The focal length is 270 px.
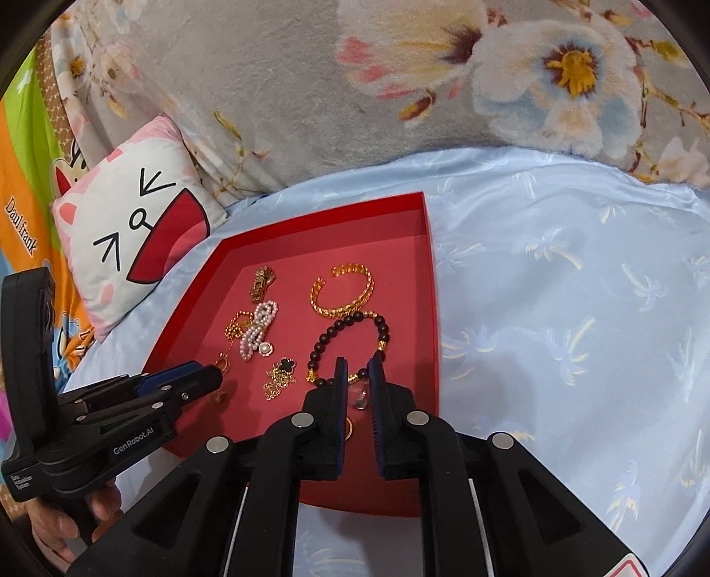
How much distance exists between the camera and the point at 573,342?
14.0cm

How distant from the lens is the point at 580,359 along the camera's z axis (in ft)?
0.43

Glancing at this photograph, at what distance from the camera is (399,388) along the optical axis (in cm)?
9.8

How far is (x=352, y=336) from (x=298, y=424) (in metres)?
0.13

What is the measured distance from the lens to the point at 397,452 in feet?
0.23

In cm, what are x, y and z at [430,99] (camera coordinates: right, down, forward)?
(8.4, -22.8, 24.7)

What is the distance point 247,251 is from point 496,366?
0.29 metres

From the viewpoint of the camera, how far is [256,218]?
384mm

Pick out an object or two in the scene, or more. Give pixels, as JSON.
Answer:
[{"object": "clear pendant", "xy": [358, 392]}]

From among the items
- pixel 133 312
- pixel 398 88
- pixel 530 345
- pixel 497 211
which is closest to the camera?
pixel 530 345

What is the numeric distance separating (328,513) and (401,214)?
24.8cm

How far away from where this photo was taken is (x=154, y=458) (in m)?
0.17

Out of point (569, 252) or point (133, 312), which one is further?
point (133, 312)

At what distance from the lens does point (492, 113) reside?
0.23 meters

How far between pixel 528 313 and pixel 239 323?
25.8cm

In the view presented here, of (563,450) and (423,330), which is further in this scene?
(423,330)

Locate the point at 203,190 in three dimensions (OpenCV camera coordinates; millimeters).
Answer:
(-291, -205, 435)

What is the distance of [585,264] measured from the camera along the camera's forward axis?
0.526 feet
